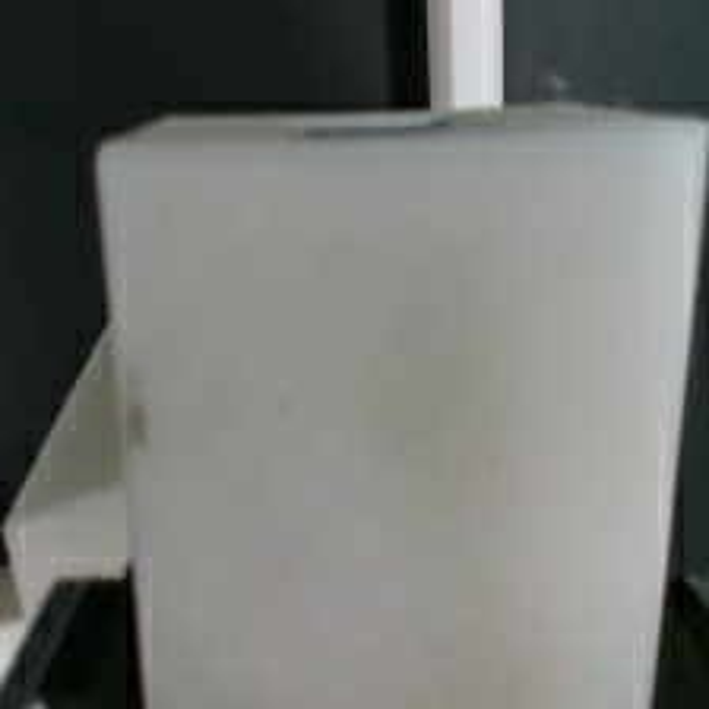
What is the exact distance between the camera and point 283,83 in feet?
0.693

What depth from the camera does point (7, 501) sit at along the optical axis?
0.725 ft

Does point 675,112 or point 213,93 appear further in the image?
point 675,112

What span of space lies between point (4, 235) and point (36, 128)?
29 millimetres

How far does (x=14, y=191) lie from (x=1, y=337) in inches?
1.40

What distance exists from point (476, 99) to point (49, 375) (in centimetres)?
19.0

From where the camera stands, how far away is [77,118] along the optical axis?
200 mm

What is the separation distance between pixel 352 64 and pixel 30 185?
13.4cm

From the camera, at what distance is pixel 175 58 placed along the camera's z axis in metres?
0.202

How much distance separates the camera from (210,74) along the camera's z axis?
205 mm

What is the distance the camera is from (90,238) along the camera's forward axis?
0.209 metres

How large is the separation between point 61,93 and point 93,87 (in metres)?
0.012

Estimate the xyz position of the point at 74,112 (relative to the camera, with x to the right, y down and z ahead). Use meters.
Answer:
(-0.113, -0.053, 0.199)

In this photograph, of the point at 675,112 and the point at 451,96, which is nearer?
the point at 451,96

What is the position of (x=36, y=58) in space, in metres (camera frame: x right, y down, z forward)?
(-0.125, -0.063, 0.193)

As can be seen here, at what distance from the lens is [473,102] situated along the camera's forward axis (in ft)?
0.640

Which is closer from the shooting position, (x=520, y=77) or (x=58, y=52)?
(x=58, y=52)

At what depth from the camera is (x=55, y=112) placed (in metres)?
0.198

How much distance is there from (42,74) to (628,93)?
0.839ft

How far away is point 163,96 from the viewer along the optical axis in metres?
0.204

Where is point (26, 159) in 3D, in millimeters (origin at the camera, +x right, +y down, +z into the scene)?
(-132, -42, 199)
